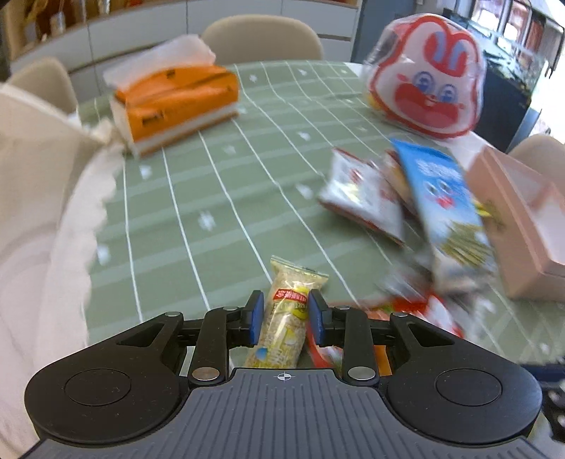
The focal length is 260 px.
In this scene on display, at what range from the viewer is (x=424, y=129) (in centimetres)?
37.0

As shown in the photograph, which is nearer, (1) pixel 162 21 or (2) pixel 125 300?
(2) pixel 125 300

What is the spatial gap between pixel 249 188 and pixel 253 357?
0.167m

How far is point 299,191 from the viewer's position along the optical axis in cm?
25.8

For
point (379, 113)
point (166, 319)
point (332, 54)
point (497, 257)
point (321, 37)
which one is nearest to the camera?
point (166, 319)

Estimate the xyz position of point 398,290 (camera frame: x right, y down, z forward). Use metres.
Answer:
(0.094, 0.047, 0.198)

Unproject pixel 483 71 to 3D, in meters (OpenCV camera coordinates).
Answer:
(0.342, -0.276, 0.289)

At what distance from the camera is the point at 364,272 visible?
0.207m

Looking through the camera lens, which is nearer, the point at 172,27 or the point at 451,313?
the point at 451,313

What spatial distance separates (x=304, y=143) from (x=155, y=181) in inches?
7.13

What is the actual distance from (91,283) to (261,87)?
0.398 m

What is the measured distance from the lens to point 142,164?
0.871 ft

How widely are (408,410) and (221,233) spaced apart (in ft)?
0.642

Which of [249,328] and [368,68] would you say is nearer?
[249,328]

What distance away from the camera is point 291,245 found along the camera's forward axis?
217 millimetres

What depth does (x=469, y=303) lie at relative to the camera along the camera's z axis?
0.190 meters

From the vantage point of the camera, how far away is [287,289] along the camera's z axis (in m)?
0.146

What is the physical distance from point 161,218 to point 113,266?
6.3 cm

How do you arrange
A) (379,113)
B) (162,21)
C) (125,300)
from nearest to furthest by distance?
1. (125,300)
2. (379,113)
3. (162,21)

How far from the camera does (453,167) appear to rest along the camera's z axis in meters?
0.236

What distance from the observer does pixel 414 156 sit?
8.69 inches

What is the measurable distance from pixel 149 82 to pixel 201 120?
0.085m

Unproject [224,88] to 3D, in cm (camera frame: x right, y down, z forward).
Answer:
(-7.6, -18.7, 29.8)
